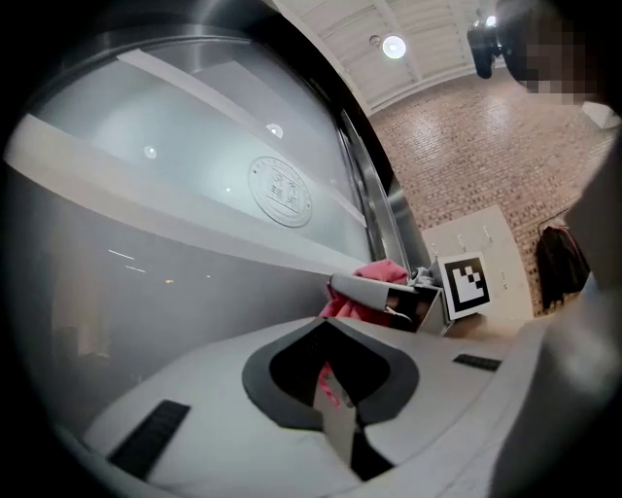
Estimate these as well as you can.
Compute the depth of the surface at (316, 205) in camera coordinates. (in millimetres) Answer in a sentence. The distance between the lens and the surface at (316, 205) is 282 millimetres.
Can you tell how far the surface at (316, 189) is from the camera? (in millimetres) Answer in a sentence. Measured from the camera, the surface at (316, 189) is 303 millimetres away.
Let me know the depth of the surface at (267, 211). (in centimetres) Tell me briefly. The depth of the surface at (267, 211) is 18.1 centimetres.
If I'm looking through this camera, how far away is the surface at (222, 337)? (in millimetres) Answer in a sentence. The range from the camera to the surface at (222, 337) is 99 millimetres.
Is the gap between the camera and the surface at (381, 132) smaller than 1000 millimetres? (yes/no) No
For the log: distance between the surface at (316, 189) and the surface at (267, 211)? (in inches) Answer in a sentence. The direct distance between the surface at (316, 189) and the surface at (267, 211) works out to 6.2 inches.
